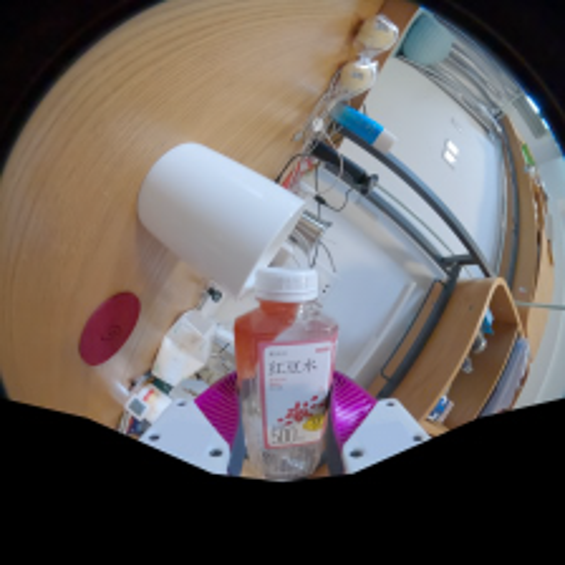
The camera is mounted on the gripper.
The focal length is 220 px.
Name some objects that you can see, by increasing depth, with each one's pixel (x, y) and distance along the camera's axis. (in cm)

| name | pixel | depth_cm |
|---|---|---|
| white cylindrical container | [215, 213] | 9.7 |
| dark red round coaster | [104, 334] | 13.7 |
| blue and white tube | [346, 117] | 28.1 |
| black cylindrical object | [324, 152] | 36.9 |

